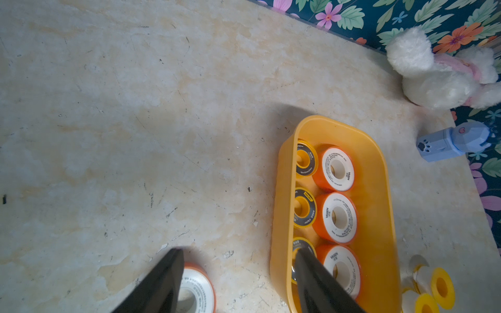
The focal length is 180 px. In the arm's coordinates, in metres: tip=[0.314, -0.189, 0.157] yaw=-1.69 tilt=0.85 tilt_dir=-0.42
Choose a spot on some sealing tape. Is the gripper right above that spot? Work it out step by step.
Sealing tape: at (333, 177)
Where the gripper would land: (207, 236)
Gap right in the image: about 0.182 m
Gap up in the image: about 0.075 m
Image right, in the arm's axes = (cos(yaw), sin(yaw)) = (cos(-1.69), sin(-1.69)) = (-0.119, -0.993)
Image up, in the arm's axes = (-sin(yaw), cos(yaw)) = (0.993, -0.119)
Move = gap right * image right + gap up * image up = 0.182 * (-0.119, -0.993) + 0.075 * (0.993, -0.119) = (0.053, -0.190) m
Target = tip + move = (0.314, -0.189) + (0.053, -0.190) = (0.367, -0.379) m
Length of the move = sqrt(0.053^2 + (-0.190)^2) = 0.197 m
Lined up (within 0.02 m)? 0.197 >= 0.02, so no
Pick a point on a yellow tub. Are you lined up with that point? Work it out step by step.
Yellow tub: at (373, 246)
Where the gripper would land: (207, 236)
Gap right in the image: about 0.223 m
Gap up in the image: about -0.015 m
Image right, in the arm's axes = (cos(yaw), sin(yaw)) = (cos(-1.69), sin(-1.69)) = (-0.119, -0.993)
Image up, in the arm's axes = (-sin(yaw), cos(yaw)) = (0.993, -0.119)
Move = gap right * image right + gap up * image up = 0.223 * (-0.119, -0.993) + (-0.015) * (0.993, -0.119) = (-0.041, -0.220) m
Target = tip + move = (0.314, -0.189) + (-0.041, -0.220) = (0.273, -0.409) m
Length of the move = sqrt((-0.041)^2 + (-0.220)^2) = 0.224 m
Lined up (within 0.02 m)? 0.224 >= 0.02, so no
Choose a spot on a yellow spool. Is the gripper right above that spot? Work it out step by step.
Yellow spool: at (434, 282)
Where the gripper would land: (207, 236)
Gap right in the image: about 0.376 m
Gap up in the image: about -0.075 m
Image right, in the arm's axes = (cos(yaw), sin(yaw)) = (cos(-1.69), sin(-1.69)) = (-0.119, -0.993)
Image up, in the arm's axes = (-sin(yaw), cos(yaw)) = (0.993, -0.119)
Move = gap right * image right + gap up * image up = 0.376 * (-0.119, -0.993) + (-0.075) * (0.993, -0.119) = (-0.119, -0.364) m
Target = tip + move = (0.314, -0.189) + (-0.119, -0.364) = (0.195, -0.553) m
Length of the move = sqrt((-0.119)^2 + (-0.364)^2) = 0.383 m
Lined up (within 0.02 m)? 0.383 >= 0.02, so no
